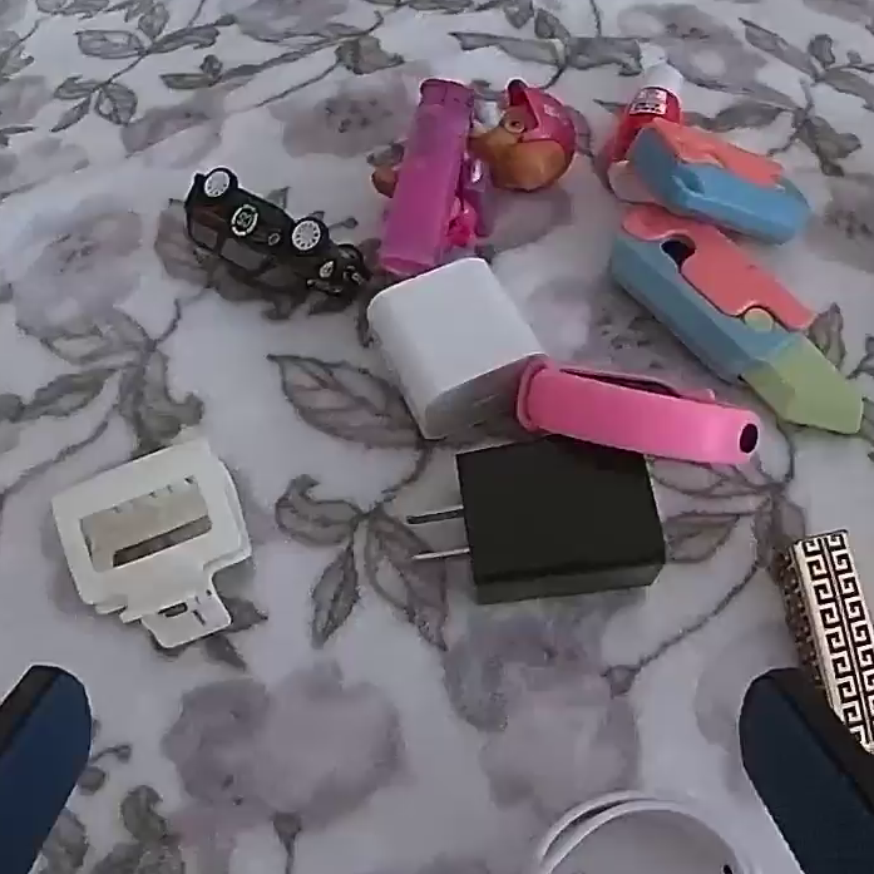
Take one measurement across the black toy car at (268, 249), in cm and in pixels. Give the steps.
True span ≈ 2.7 cm
Opposite edges: (251, 285), (288, 212)
Span in the image = √((288 − 251)² + (285 − 212)²) = 82 px
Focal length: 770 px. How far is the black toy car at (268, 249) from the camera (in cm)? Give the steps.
Depth = focal length × true span / span in the image = 770 × 2.7 / 82 = 25.4 cm
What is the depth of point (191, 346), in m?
0.258
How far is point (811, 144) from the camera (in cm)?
28.4
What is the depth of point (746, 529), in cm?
21.8
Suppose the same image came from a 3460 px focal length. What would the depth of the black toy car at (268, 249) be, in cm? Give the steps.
Depth = focal length × true span / span in the image = 3460 × 2.7 / 82 = 113.9 cm
